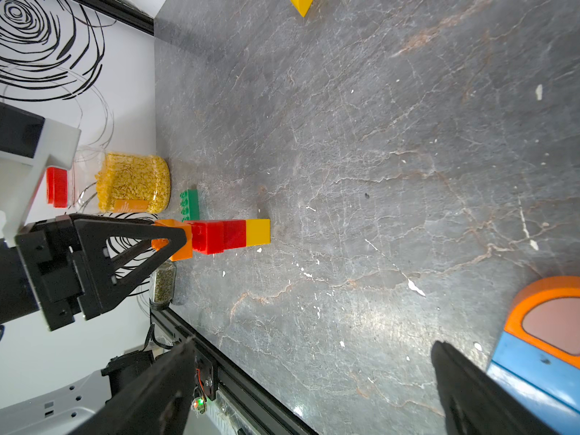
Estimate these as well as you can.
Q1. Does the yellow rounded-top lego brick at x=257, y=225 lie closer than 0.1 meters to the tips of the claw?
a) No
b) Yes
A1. a) No

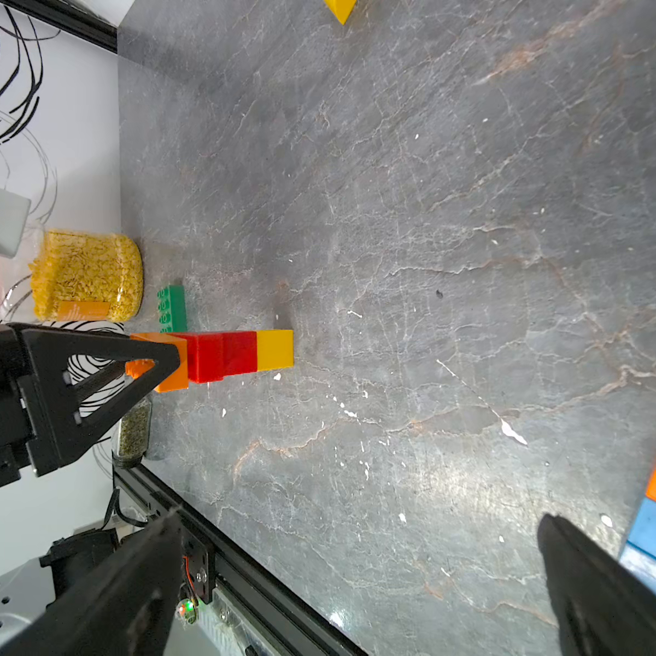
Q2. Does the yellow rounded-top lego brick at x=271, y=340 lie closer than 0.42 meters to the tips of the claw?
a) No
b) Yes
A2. b) Yes

